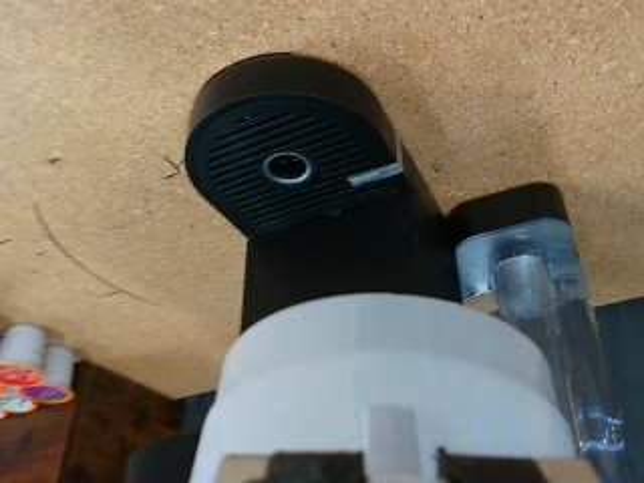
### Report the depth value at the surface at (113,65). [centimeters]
33.3 cm from the camera.

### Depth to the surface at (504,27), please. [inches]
Close to 12.4 in.

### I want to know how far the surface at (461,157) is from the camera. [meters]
Roughly 0.396 m.

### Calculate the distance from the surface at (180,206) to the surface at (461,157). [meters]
Just about 0.197 m.

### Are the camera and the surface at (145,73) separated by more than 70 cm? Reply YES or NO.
NO.

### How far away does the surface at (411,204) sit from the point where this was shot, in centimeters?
37.0 cm from the camera.

